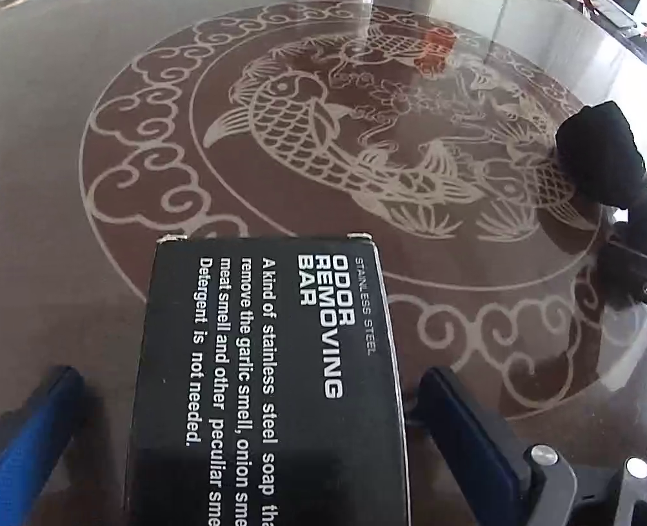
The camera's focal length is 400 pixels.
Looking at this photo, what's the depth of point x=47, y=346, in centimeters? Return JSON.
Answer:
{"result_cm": 10.7}
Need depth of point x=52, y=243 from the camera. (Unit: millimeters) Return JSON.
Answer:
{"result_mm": 129}
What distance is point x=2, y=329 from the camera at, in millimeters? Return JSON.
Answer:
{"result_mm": 106}
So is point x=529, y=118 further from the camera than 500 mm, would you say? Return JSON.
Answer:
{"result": false}
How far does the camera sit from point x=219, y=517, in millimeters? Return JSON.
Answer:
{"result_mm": 65}
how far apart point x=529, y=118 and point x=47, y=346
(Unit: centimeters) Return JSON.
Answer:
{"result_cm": 29.1}
